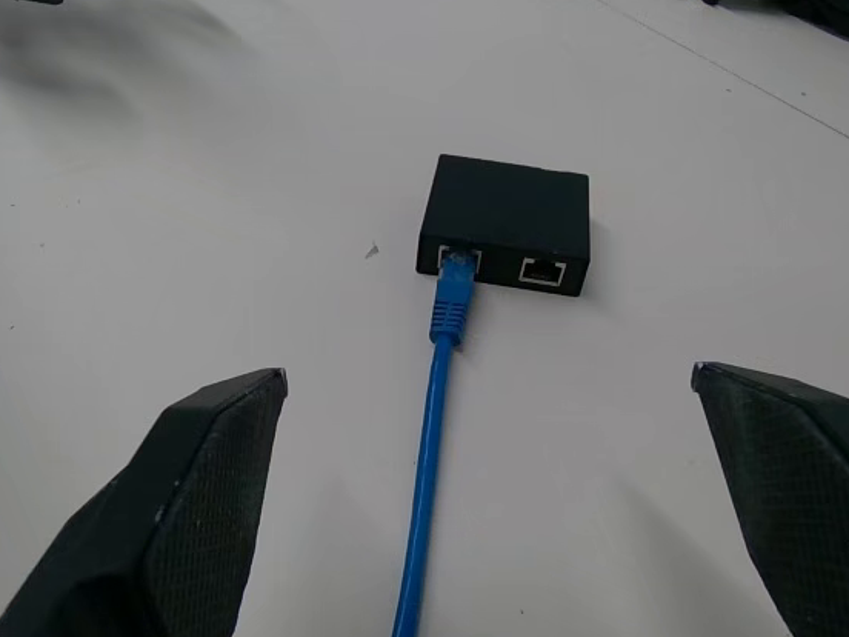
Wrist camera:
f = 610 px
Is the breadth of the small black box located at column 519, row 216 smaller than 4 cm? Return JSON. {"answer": false}
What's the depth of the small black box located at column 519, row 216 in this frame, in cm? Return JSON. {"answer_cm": 19.0}
